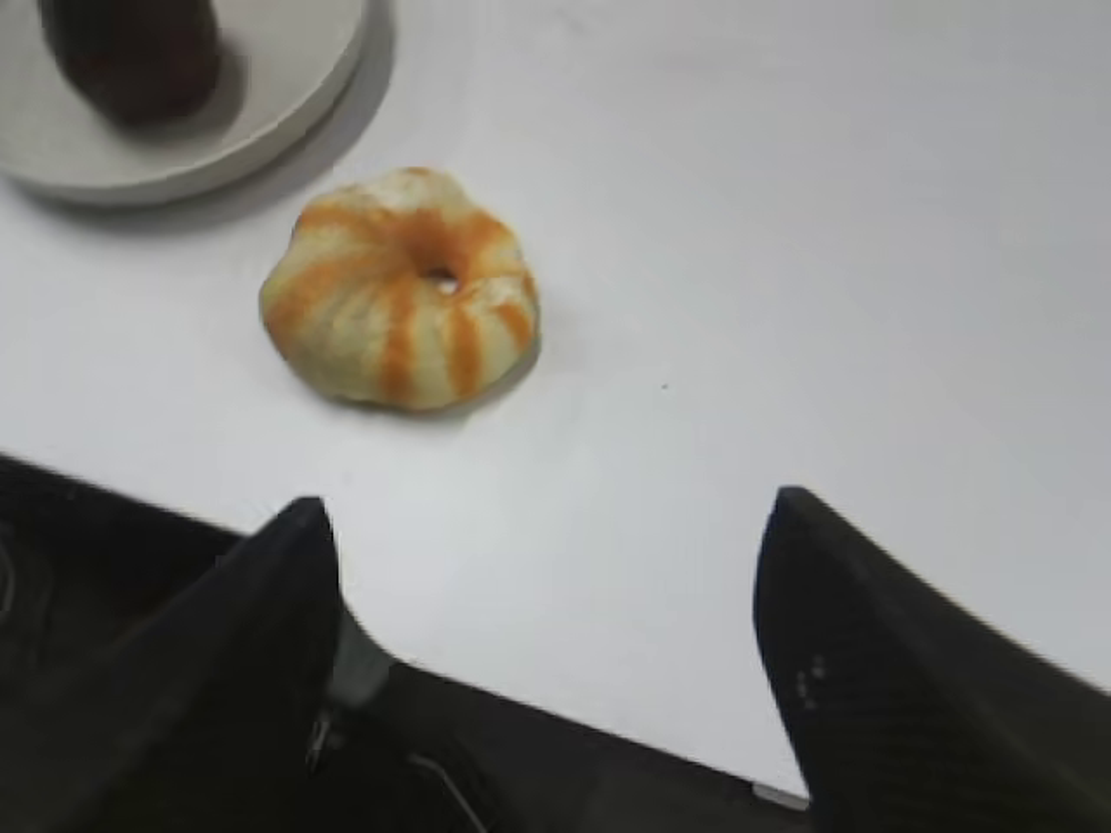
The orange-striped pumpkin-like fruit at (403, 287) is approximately 0.105 metres in width.
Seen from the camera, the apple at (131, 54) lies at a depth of 0.356 metres.
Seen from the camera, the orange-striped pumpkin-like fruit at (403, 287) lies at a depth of 0.320 metres.
